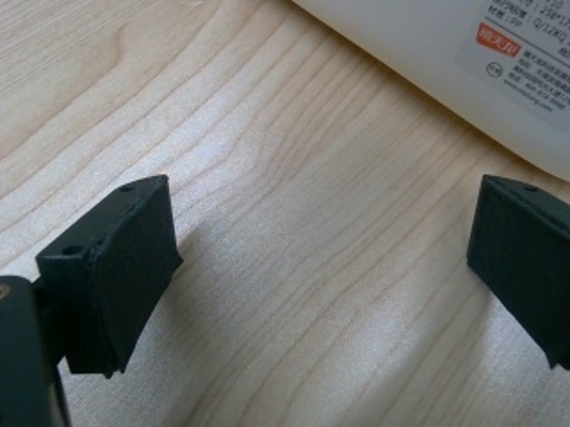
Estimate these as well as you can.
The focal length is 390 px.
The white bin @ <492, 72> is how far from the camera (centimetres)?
That's 9.1 centimetres.

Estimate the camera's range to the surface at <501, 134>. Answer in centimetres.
Estimated at 10.6 centimetres.

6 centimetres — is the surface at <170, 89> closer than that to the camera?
nope

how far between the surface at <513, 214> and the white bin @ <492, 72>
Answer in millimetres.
About 36 millimetres, straight-line.

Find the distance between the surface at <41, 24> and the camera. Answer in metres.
About 0.143 metres from the camera.

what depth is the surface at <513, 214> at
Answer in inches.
3.2 inches, roughly.

